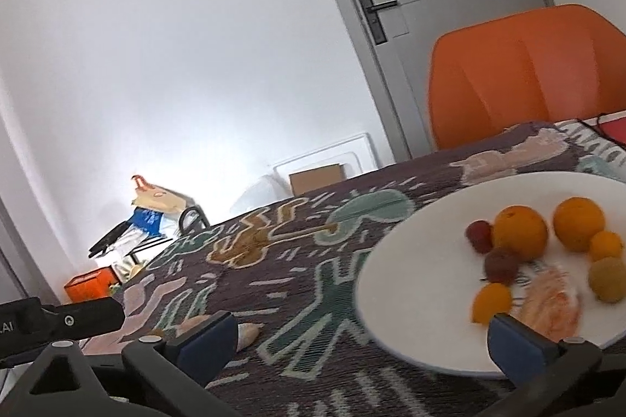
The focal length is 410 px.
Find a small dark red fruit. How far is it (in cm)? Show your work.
Location: (477, 232)
Opposite edges: (476, 220), (480, 253)
Apparent span = √((480 - 476)² + (253 - 220)²) = 33 px
Actual span ≈ 2.5 cm
Depth = focal length · actual span / apparent span = 410 · 2.5 / 33 = 31.1 cm
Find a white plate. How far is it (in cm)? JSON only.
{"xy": [419, 282], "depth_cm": 27.9}
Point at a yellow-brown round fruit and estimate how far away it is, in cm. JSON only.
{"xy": [608, 274], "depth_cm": 20.2}
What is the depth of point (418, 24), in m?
1.550
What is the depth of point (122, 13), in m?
1.598
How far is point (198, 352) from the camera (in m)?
0.105
